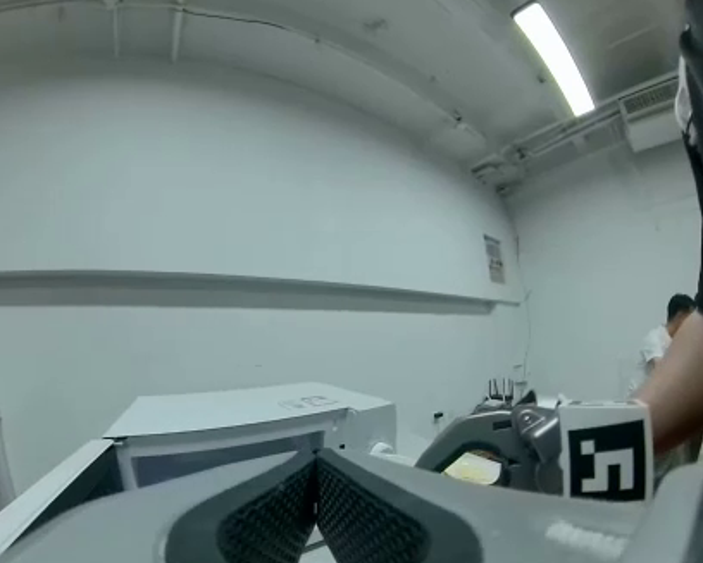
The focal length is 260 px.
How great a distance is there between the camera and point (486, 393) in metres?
2.598

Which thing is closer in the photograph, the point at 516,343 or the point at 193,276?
the point at 193,276

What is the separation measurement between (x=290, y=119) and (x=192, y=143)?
730mm

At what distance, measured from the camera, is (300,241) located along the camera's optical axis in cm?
154.6

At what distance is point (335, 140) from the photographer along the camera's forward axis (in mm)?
1913

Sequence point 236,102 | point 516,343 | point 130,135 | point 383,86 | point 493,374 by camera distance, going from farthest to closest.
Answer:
point 516,343, point 493,374, point 383,86, point 236,102, point 130,135

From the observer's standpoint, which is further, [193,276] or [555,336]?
[555,336]

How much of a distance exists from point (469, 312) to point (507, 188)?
6.651 ft

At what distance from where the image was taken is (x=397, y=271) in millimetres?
1937

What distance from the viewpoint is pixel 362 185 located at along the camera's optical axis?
6.389 feet

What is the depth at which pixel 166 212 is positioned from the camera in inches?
45.56

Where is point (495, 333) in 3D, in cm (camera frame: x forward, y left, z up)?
(284.7, -169.4, -56.0)

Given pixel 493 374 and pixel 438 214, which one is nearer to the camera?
pixel 438 214

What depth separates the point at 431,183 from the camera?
247.9cm

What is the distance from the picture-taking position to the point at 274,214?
1495mm

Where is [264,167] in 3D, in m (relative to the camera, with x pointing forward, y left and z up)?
(1.531, 0.521, 0.719)

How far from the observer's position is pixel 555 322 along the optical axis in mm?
2808

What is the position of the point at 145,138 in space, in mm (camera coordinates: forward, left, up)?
(1156, 1124, 865)

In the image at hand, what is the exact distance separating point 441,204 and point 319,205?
1.368m

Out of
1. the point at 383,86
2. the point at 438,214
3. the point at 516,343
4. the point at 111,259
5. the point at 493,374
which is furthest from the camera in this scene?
the point at 516,343

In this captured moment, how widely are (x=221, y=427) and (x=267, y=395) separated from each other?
203 millimetres

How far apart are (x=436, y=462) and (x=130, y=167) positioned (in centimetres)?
172.6

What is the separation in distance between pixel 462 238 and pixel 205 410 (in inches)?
105.61
